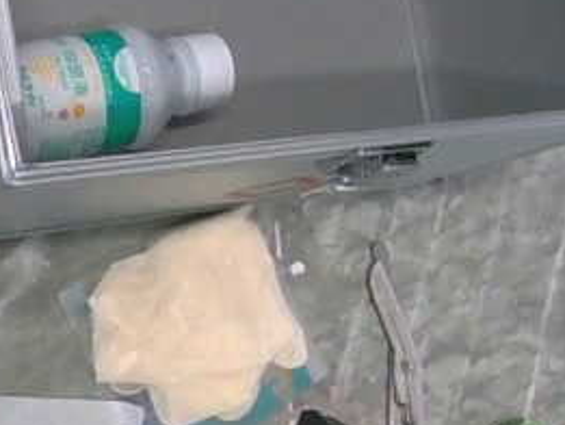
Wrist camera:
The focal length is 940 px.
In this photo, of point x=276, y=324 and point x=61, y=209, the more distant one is point x=276, y=324.
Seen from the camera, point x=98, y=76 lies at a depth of 0.324 meters.
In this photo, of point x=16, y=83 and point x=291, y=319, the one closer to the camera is point x=16, y=83.
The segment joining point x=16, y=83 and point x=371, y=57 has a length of 0.245 meters.
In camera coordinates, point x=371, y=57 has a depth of 0.457 meters.
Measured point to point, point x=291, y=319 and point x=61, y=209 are 0.133 meters apart.
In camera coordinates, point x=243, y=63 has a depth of 0.418 meters.
